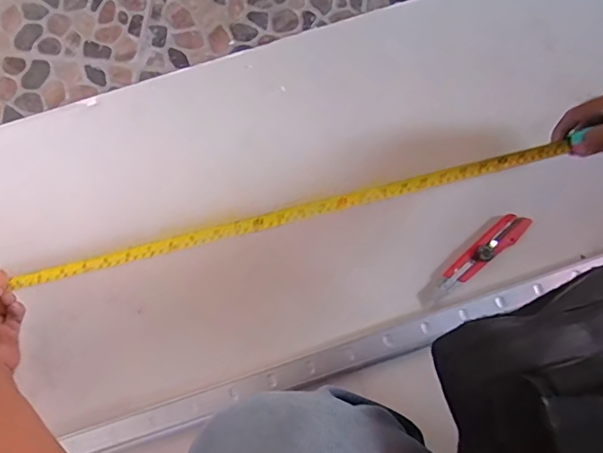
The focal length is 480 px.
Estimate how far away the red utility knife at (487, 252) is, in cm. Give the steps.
Edge pixels: (445, 290), (522, 217)
True size across the line of sight ≈ 14.1 cm
Apparent size = sqrt((522 - 445)^2 + (290 - 217)^2) = 106 px
Depth = focal length * true size / apparent size = 480 * 14.1 / 106 = 63.8 cm
